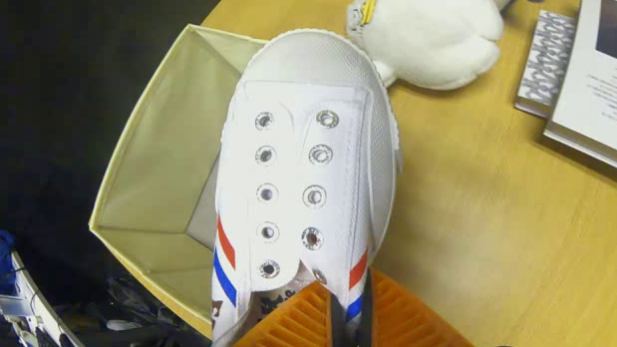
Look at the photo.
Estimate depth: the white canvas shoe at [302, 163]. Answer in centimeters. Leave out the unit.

13.0

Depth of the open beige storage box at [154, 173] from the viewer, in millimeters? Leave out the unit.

369

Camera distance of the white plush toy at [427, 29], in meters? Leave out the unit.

0.296

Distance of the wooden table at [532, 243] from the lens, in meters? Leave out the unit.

0.304

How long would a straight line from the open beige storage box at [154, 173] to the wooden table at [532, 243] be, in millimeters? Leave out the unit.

456

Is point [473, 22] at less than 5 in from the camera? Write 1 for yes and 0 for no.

0

